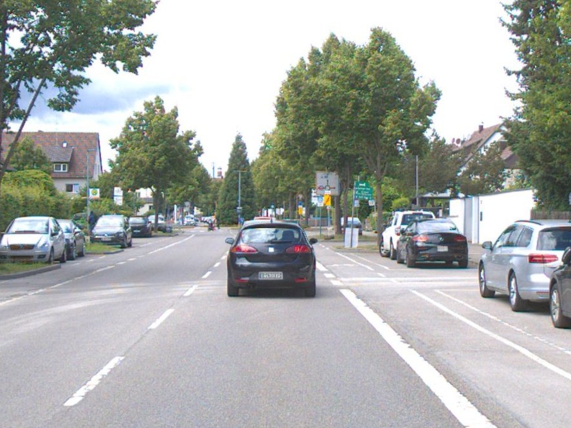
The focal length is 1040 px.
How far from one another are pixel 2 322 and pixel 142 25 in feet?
49.6

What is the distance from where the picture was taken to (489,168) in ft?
196

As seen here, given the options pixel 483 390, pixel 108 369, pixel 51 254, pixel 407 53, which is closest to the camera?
pixel 483 390

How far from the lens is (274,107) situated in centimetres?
6867

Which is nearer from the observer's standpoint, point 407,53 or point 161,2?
point 161,2

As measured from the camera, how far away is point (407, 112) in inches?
1777

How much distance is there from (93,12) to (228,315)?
14858 millimetres

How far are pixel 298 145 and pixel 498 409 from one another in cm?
5553

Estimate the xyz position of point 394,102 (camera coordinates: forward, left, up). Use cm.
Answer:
(4647, -490, 478)

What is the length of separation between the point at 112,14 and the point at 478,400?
71.0 ft

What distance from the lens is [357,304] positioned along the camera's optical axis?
18.2m

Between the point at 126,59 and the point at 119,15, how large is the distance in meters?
1.23

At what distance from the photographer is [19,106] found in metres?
30.0

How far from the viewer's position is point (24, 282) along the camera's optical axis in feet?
84.5

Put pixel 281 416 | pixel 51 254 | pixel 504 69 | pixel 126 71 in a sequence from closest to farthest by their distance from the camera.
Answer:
pixel 281 416 → pixel 126 71 → pixel 51 254 → pixel 504 69

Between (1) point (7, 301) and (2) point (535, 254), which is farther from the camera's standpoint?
(1) point (7, 301)

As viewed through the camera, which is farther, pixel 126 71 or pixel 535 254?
pixel 126 71

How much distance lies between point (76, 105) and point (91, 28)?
3.30m

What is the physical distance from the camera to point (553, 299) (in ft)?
49.0

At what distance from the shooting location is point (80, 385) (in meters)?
9.54

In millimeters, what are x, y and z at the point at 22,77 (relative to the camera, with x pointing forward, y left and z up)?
(29980, 7525, 3739)

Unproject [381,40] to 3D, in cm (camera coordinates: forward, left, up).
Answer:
(4547, -421, 728)

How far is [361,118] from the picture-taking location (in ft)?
146
